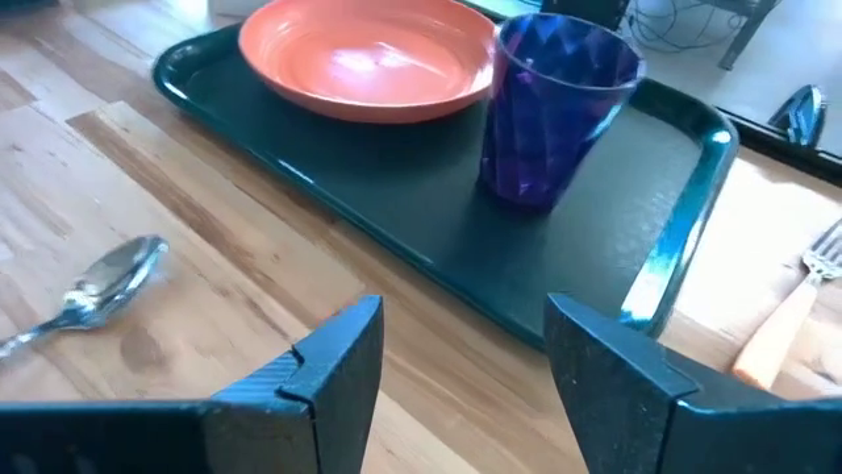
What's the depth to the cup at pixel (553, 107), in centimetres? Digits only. 25.1
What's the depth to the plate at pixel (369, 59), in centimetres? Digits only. 42.3
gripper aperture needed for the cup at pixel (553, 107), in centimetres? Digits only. 7.7
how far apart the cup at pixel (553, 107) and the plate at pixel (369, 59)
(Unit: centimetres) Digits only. 23.9
